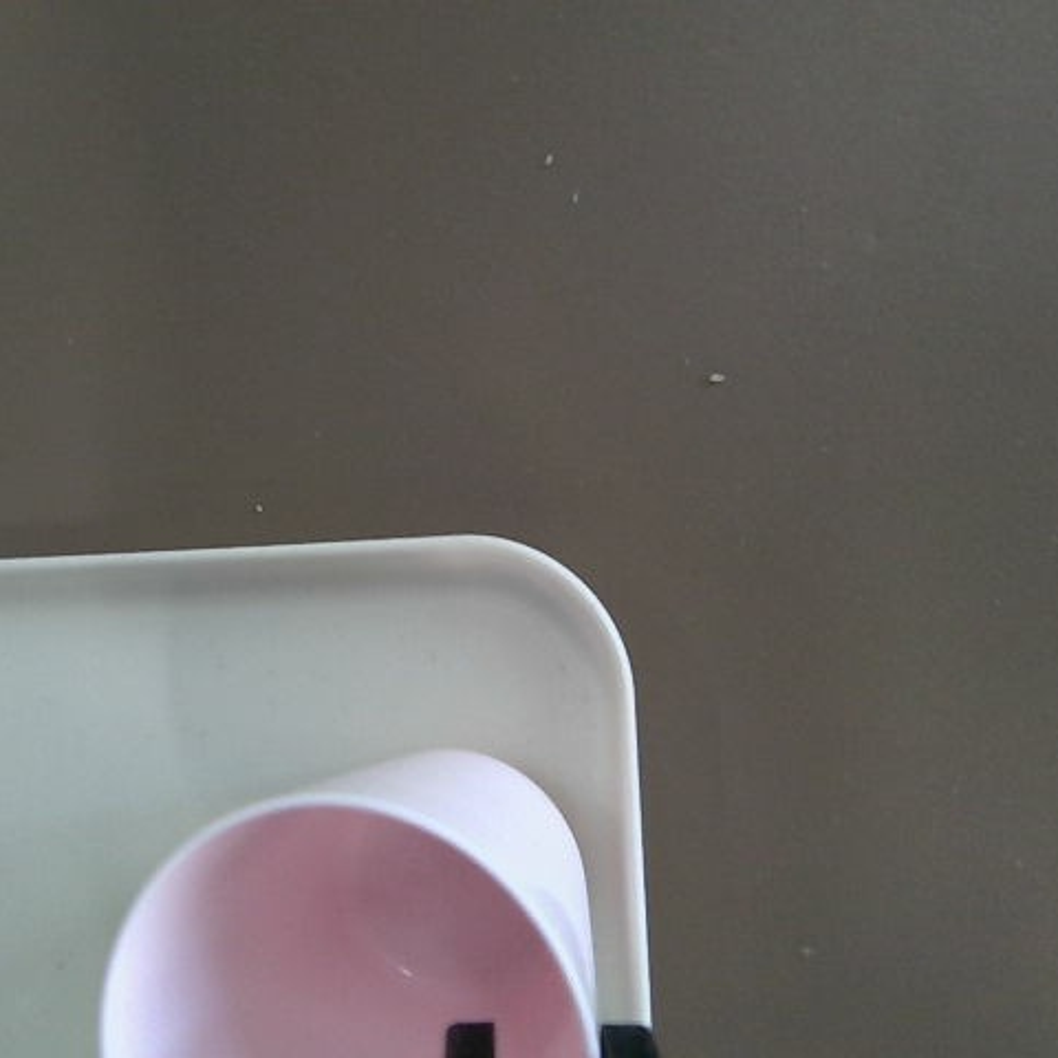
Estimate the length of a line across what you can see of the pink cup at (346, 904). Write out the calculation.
Real span ≈ 9.1 cm
Edge pixels: (135, 904), (587, 904)
Span in the image = 587 − 135 = 452 px
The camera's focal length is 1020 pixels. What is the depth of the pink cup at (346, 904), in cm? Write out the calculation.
Distance = focal length × real span / span in the image = 1020 × 9.1 / 452 = 20.5 cm
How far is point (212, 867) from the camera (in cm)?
20.4
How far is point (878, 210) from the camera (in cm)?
21.2
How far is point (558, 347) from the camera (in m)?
0.226
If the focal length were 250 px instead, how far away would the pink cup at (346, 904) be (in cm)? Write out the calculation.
Distance = focal length × real span / span in the image = 250 × 9.1 / 452 = 5.0 cm
